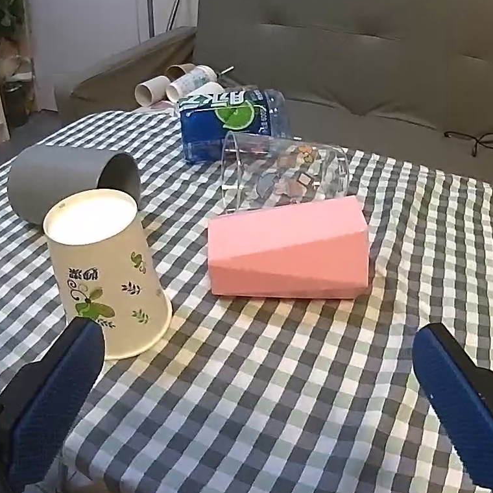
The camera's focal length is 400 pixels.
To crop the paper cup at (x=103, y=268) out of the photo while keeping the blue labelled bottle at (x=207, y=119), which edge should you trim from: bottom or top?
Bottom
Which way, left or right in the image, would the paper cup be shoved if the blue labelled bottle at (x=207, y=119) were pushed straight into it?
Left
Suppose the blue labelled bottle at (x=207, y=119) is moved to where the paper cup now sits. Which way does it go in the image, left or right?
Left
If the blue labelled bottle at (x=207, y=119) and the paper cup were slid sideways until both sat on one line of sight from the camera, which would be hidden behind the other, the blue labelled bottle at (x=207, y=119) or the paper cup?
The blue labelled bottle
